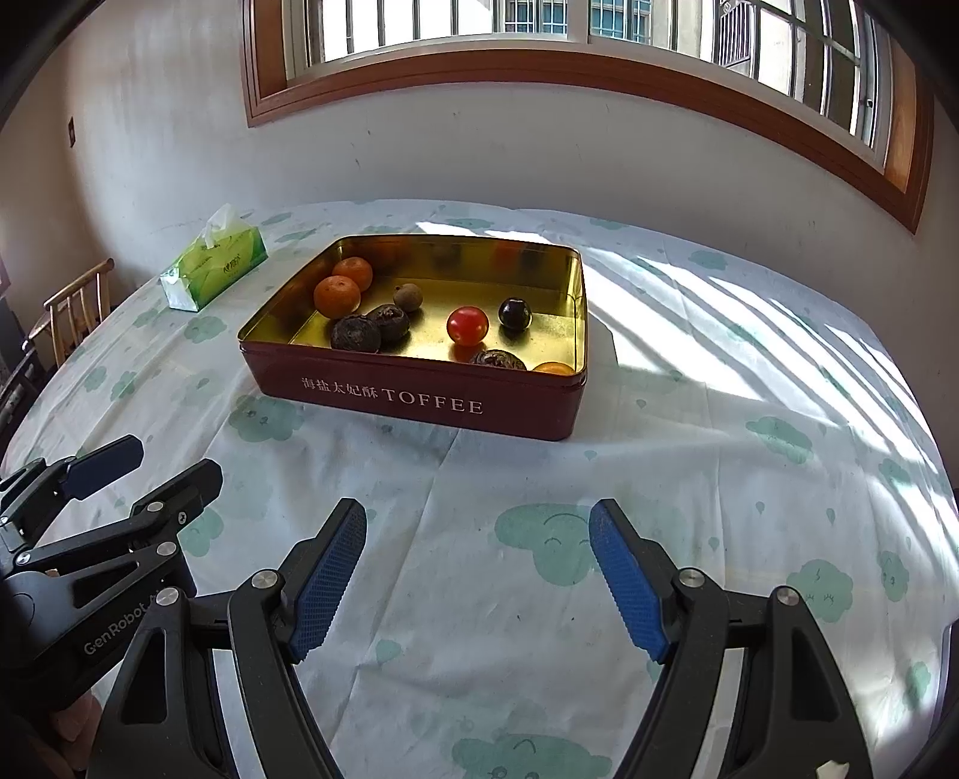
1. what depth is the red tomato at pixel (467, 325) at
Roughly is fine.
27 cm.
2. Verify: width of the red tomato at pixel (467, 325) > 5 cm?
No.
